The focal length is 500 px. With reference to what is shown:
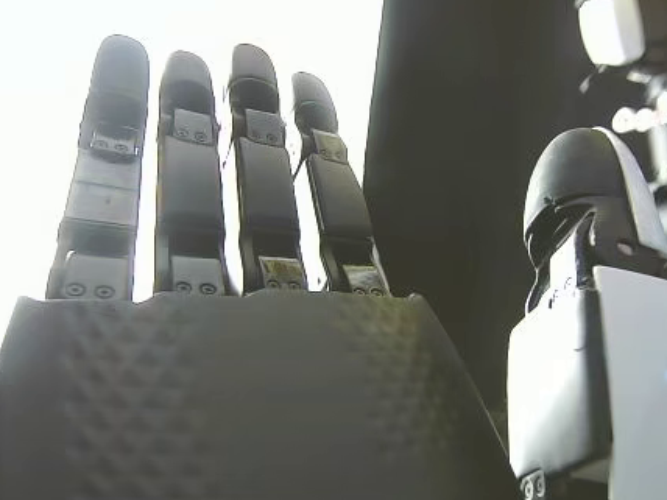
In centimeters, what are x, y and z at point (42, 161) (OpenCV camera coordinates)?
(-22.1, -6.7, 38.7)

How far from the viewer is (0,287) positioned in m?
0.389

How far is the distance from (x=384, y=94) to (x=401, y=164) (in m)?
0.094

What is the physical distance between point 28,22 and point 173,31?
0.363 feet

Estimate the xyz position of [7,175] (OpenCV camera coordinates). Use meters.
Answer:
(-0.240, -0.055, 0.374)

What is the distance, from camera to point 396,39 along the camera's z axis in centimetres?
60.9

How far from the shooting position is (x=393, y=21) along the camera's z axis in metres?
0.600

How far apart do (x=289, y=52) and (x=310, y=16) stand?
1.82 inches

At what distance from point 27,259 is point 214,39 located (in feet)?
0.804

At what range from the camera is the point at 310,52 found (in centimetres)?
53.6

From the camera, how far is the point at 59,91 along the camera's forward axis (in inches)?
15.12

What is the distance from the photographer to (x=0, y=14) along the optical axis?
347mm

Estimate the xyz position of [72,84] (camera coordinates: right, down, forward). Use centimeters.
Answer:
(-19.9, -12.6, 38.9)

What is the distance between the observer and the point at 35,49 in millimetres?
366

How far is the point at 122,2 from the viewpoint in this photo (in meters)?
0.397

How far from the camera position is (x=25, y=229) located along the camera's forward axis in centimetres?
39.0

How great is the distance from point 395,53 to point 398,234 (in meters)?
0.240
